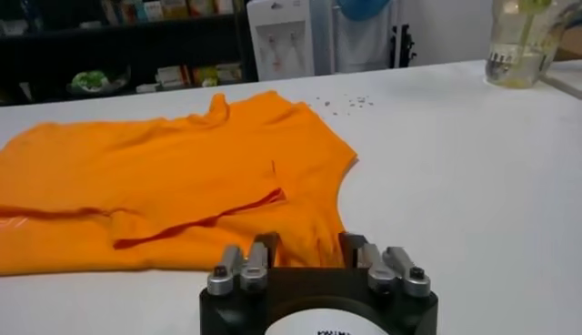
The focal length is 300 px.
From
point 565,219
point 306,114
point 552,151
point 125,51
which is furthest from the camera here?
point 125,51

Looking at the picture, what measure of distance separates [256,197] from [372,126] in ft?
0.652

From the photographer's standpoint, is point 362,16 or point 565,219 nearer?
point 565,219

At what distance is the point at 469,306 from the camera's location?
18.5 centimetres

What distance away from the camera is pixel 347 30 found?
1.775m

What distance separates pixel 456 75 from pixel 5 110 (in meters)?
0.941

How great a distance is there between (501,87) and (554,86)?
75 mm

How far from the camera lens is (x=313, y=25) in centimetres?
175.7

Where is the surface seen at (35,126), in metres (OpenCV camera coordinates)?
(-0.453, -0.075, 0.517)

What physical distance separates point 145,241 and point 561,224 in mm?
339

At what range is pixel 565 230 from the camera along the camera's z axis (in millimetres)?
224

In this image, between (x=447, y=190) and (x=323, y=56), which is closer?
(x=447, y=190)

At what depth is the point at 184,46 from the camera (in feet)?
6.091

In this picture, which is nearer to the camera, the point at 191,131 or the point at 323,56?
the point at 191,131

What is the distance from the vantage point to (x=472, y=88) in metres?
0.470

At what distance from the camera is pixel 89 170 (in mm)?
383

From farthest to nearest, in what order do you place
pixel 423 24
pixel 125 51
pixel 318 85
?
pixel 125 51 > pixel 423 24 > pixel 318 85

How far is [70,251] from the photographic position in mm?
259

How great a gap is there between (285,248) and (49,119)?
23.21 inches

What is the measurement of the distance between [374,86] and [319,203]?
0.332 meters

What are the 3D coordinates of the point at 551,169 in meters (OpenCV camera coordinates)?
(0.249, 0.001, 0.285)

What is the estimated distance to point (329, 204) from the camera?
10.78 inches

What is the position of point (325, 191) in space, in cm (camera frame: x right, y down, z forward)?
(3.0, 2.2, 29.0)
